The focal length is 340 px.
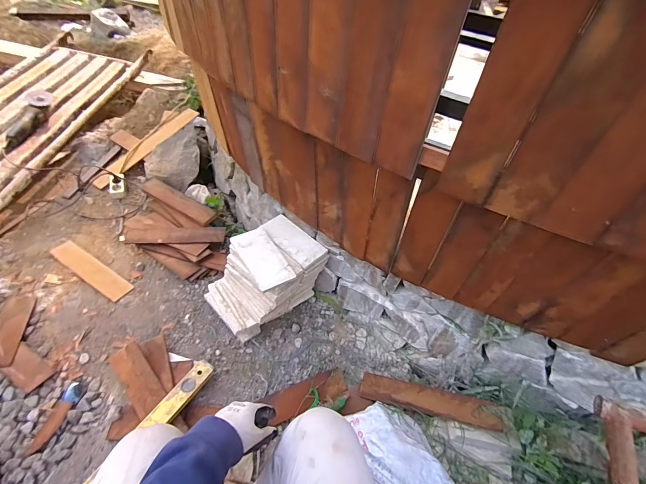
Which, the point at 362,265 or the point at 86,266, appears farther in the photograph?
the point at 86,266

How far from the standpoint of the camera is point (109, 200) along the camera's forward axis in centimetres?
143.8

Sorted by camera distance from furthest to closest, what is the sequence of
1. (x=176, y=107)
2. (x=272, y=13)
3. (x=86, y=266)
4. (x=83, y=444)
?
(x=176, y=107)
(x=86, y=266)
(x=83, y=444)
(x=272, y=13)

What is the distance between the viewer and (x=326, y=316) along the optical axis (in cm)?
111.0

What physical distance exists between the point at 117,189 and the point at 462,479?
159.2cm

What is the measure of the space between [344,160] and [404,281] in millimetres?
370

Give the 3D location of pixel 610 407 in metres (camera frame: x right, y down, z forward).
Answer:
(0.578, 0.334, 0.713)

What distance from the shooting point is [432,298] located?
0.89 meters

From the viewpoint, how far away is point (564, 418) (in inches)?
38.95

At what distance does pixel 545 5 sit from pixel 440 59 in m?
0.12

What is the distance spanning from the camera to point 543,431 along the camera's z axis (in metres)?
0.87

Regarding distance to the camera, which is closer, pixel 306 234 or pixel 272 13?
pixel 272 13

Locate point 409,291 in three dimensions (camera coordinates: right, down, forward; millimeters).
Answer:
(229, 132, 922)

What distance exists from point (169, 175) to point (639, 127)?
1.49m

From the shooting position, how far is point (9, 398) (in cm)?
88.2

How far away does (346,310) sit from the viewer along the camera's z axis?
3.675 ft

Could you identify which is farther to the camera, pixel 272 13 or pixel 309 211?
pixel 309 211

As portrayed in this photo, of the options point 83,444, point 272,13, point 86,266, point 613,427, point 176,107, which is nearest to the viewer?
point 272,13

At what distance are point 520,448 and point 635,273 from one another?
542 millimetres

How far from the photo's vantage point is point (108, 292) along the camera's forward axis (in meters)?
1.12

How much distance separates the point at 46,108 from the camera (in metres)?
1.53

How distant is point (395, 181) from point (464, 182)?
14.6 centimetres

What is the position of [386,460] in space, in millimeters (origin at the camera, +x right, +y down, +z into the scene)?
(144, 498, 785)
